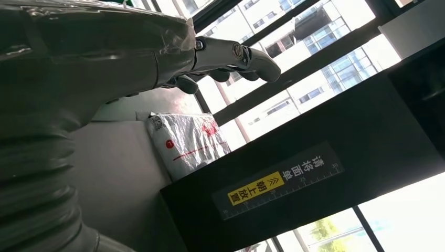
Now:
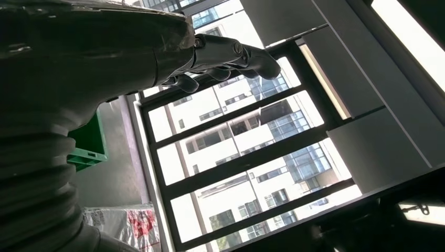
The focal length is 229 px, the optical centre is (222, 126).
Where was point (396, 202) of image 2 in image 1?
out of view
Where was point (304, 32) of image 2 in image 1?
out of view
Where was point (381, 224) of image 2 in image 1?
out of view
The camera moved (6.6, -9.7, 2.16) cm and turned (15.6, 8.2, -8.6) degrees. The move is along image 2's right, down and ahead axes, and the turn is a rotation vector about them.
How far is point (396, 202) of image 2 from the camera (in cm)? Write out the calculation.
Match in image 1: out of view, so can't triangulate
Estimated depth ~ 31.9 cm
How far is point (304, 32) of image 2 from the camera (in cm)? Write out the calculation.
Match in image 1: out of view, so can't triangulate
Estimated depth ~ 303.3 cm
